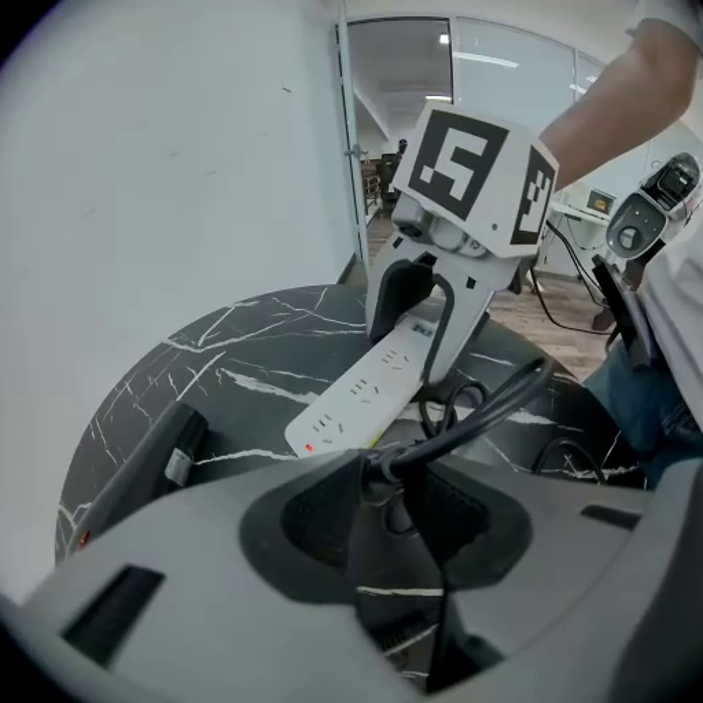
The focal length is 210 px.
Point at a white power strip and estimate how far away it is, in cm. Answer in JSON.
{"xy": [357, 408], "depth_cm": 15.3}
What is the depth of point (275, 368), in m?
0.222
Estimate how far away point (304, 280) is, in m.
1.063
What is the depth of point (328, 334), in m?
0.257
